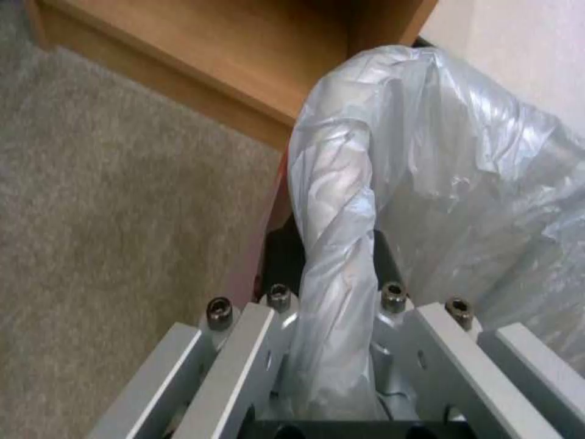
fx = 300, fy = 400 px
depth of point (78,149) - 34 centimetres.
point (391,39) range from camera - 31 centimetres.
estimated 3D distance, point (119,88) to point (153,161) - 9 centimetres.
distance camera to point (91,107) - 36 centimetres.
